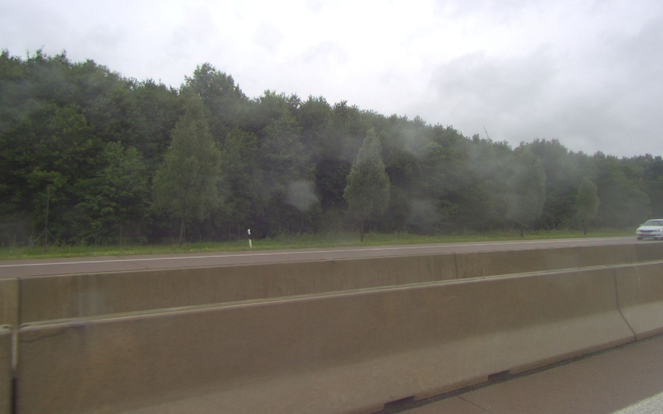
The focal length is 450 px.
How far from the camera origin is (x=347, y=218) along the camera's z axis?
5591cm

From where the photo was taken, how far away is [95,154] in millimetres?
36501

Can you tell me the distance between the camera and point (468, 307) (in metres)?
4.07

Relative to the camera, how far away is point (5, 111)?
3380cm

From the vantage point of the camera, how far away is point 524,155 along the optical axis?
2189 inches

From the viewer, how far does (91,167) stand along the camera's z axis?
3671 centimetres

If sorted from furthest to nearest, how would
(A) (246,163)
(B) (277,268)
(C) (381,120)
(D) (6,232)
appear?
(C) (381,120)
(A) (246,163)
(D) (6,232)
(B) (277,268)

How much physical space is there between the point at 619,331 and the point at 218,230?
41192 mm

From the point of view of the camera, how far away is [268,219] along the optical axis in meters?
47.3

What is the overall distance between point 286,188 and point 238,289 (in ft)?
135

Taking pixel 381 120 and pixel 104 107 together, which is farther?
pixel 381 120

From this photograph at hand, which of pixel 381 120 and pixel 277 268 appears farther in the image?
pixel 381 120

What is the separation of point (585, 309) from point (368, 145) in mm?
36438

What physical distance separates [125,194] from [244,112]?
19.6 m

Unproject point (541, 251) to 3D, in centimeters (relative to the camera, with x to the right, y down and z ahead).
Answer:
(394, 81, 875)

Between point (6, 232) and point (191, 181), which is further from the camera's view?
point (6, 232)

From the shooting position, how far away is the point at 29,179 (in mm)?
32867

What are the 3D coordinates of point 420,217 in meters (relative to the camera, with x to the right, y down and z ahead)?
(11.45, 1.30, 58.78)

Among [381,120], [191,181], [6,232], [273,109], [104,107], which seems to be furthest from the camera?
[381,120]

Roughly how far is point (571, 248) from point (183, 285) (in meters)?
7.92

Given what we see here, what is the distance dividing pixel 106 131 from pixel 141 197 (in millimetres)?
7184

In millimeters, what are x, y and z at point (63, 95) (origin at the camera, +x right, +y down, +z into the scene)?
(-24178, -9668, 38365)

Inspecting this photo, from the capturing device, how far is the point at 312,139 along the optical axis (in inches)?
2119
